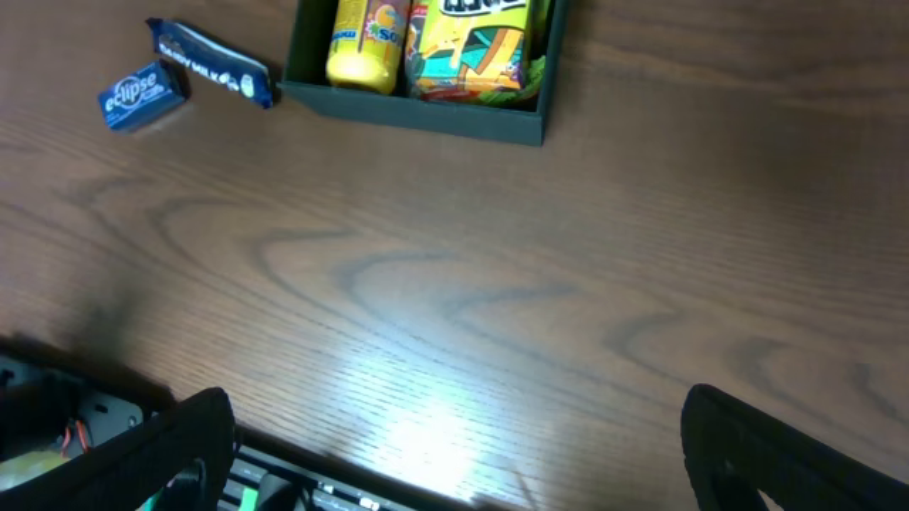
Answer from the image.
Question: Suppose the fingertips of the gripper sit at the origin. Along the camera axes, x forward, y right, z down, where is the blue gum packet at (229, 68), in millimeters?
Answer: (314, -197, -200)

